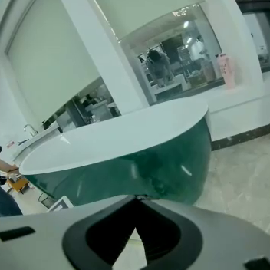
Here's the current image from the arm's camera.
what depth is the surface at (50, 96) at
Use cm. ~126 cm
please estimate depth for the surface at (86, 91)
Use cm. ~135 cm
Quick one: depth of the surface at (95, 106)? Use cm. ~146 cm
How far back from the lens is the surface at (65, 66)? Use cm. ~101 cm
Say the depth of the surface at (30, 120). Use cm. ~149 cm
